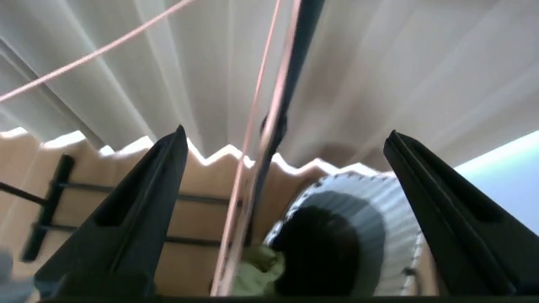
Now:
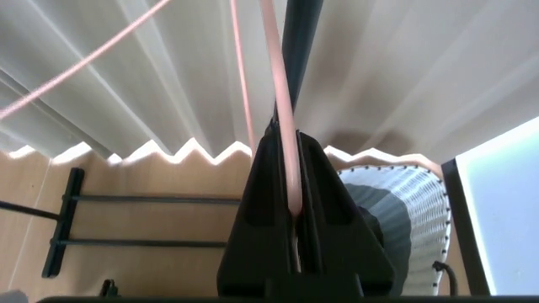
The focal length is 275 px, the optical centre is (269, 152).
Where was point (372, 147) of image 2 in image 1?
[358, 162]
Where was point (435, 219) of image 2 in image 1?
[408, 229]
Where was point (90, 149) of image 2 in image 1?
[84, 138]
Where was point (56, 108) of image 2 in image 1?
[58, 93]
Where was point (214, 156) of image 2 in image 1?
[205, 156]
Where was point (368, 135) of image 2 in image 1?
[355, 150]
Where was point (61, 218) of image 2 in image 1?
[46, 203]
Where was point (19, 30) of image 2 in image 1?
[39, 16]
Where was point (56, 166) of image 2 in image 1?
[47, 151]
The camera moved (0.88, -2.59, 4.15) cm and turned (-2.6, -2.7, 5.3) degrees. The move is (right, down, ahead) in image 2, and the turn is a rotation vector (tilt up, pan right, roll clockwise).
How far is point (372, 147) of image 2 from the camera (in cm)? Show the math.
Match in image 1: (358, 162)
Lens distortion: small
Corrected for the turn = (358, 162) rotated by (2.6, 2.7, -5.3) degrees = (373, 141)
Parallax in y = 141 - 147 = -6 px, too small to triangulate
Depth ≈ 103.5 cm
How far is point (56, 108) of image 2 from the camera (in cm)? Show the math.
Match in image 1: (58, 93)
Lens distortion: too large to triangulate
Depth ≈ 71.5 cm
